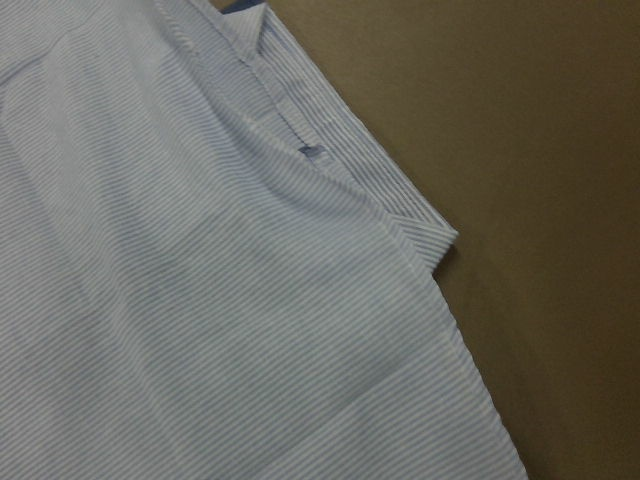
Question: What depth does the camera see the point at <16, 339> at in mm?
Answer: 227 millimetres

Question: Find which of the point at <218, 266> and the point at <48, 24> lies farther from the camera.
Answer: The point at <48, 24>

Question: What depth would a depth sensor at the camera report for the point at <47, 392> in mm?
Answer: 220 millimetres

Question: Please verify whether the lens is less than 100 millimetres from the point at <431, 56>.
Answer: No

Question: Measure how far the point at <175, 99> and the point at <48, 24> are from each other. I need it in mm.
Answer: 100 millimetres

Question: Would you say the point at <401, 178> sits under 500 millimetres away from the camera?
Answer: Yes

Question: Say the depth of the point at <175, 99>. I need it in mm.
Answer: 244 millimetres

